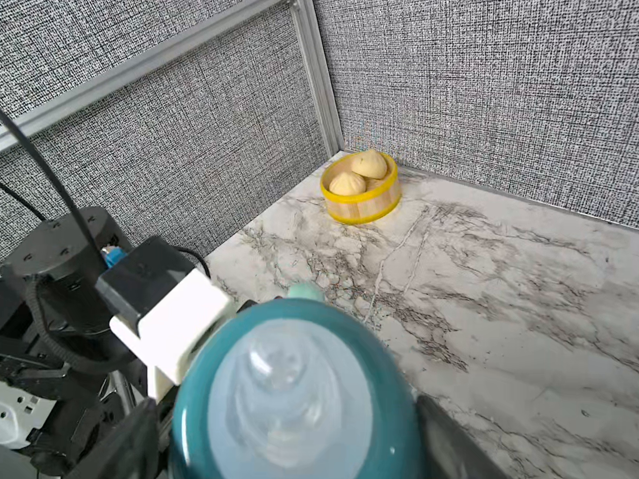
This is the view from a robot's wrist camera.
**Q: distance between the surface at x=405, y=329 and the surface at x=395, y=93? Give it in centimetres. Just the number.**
49.3

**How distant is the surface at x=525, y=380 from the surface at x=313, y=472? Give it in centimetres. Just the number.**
44.5

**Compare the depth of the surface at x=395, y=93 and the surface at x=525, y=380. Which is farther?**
surface at x=395, y=93

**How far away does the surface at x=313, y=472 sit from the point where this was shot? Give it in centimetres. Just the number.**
7.2

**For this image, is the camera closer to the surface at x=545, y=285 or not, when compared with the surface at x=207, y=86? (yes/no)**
Yes

